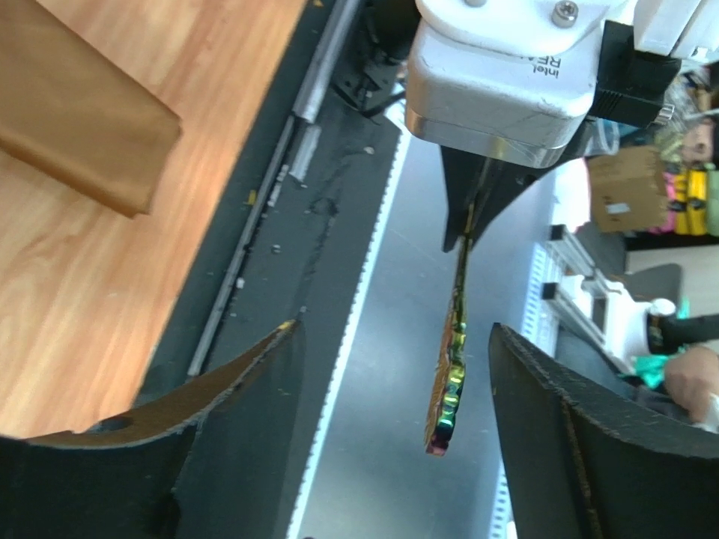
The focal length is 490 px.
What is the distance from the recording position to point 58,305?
29.7 centimetres

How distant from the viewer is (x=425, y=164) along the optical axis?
0.559m

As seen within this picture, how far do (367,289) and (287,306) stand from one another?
3.76 inches

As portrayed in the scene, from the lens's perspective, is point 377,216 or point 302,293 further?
point 377,216

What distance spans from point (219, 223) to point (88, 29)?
0.144 m

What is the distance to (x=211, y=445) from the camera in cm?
7.6

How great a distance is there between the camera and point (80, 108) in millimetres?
290

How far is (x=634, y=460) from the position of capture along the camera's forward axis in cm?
5.5

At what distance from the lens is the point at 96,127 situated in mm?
295

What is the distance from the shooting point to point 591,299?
0.928 metres

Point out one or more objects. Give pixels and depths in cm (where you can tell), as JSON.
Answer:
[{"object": "golden-brown napkin", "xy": [60, 112], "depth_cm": 28.3}, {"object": "tabletop", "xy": [49, 303], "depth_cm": 29.3}, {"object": "purple-pink knife", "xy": [451, 370]}]

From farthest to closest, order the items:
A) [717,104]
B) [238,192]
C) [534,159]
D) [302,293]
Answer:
[717,104], [302,293], [238,192], [534,159]

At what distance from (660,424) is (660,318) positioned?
1191mm

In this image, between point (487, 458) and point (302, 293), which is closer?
point (302, 293)

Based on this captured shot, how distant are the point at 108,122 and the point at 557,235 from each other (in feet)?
2.351

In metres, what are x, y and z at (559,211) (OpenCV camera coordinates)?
(0.363, -0.105, 0.858)

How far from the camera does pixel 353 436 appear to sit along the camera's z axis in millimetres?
453

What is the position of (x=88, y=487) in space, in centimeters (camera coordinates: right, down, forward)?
(-2.7, 2.2, 5.1)
